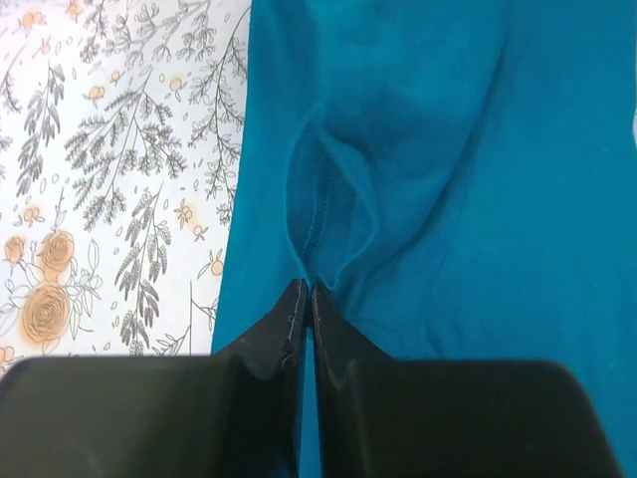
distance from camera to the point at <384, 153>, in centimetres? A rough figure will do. 20cm
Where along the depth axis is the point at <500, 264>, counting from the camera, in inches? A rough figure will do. 7in
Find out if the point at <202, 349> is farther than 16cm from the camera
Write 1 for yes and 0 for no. 1
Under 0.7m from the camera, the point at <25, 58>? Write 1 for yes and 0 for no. 1
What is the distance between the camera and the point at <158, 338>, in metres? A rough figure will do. 0.23m
